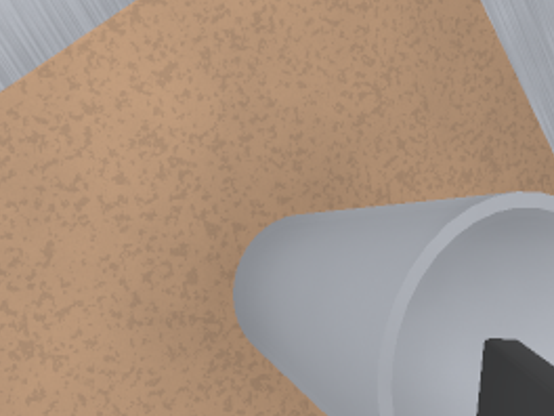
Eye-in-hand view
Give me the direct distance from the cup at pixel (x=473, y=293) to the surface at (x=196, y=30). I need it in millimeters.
103 millimeters.
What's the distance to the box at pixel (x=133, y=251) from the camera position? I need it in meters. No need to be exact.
0.17 meters.
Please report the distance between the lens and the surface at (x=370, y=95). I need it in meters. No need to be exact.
0.21 meters.
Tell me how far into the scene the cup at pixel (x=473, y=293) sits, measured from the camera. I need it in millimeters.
171 millimeters.
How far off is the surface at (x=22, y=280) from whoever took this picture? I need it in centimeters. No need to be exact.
16 centimeters.
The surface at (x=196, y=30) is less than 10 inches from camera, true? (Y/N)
Y.
